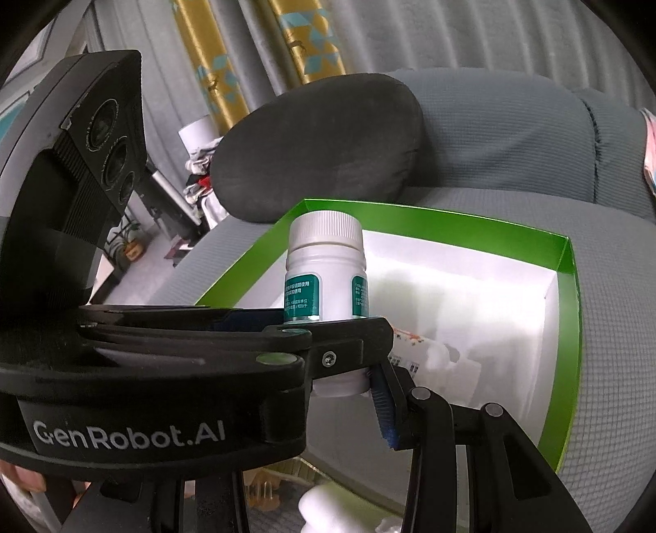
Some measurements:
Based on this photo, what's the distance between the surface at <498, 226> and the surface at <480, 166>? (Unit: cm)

26.9 centimetres.

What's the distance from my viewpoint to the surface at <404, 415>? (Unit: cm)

6.9 centimetres.

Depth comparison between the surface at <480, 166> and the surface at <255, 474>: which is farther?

The surface at <480, 166>.

